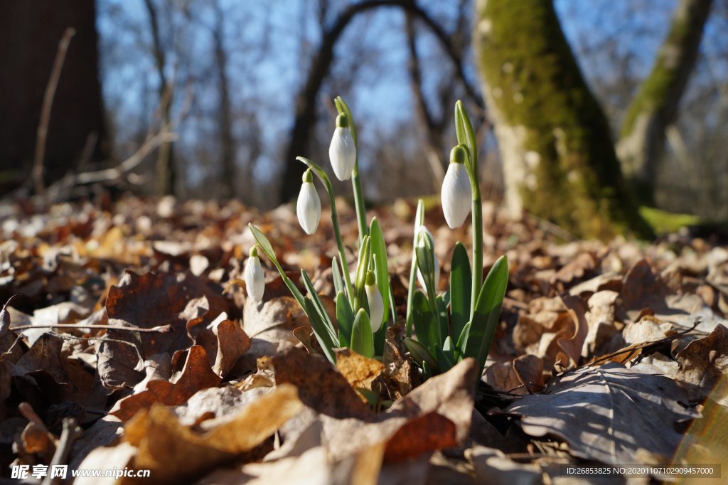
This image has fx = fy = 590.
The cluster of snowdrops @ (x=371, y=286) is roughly 88 millimeters across.
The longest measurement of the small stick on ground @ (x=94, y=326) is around 62 millimeters.
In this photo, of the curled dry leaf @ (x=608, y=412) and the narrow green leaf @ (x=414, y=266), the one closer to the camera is the curled dry leaf.
